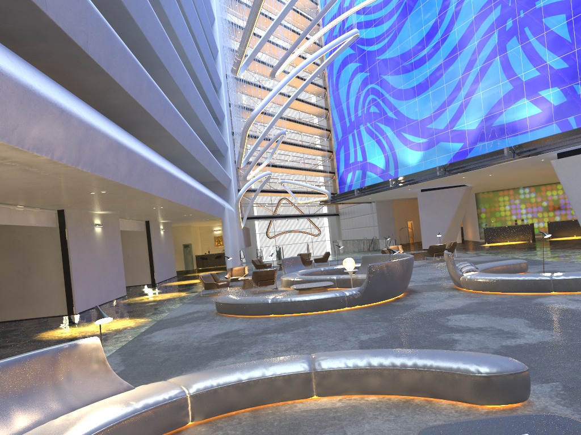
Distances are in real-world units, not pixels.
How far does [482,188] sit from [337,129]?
1246 centimetres

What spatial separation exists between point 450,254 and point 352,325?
4621mm

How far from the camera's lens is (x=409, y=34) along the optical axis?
30701 millimetres

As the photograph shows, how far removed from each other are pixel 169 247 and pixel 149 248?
4.24 m

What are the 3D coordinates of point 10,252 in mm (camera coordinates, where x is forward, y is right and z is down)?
(16264, -9056, 591)

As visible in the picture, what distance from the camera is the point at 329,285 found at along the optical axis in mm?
13687

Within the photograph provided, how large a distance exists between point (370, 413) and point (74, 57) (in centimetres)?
1136

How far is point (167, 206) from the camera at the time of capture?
765 inches

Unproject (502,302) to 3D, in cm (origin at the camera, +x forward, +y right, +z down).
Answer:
(1047, 441, 142)

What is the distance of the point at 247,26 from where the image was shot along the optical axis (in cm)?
1719

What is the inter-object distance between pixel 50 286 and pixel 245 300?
791 centimetres

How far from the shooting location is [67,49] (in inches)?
466

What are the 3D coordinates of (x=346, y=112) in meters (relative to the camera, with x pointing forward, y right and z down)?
(39.79, 4.42, -9.69)

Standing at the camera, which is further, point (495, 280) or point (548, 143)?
point (548, 143)

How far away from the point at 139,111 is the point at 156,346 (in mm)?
10851

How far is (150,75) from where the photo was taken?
2120cm

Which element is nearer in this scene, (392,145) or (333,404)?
(333,404)

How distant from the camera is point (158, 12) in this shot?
21178 mm

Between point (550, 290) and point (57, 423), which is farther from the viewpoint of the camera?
point (550, 290)

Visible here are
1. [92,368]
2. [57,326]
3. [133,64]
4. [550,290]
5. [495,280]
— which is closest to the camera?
[92,368]

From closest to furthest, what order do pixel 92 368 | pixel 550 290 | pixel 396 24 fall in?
pixel 92 368
pixel 550 290
pixel 396 24

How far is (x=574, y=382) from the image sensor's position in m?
5.27

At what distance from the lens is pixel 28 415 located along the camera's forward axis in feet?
14.4
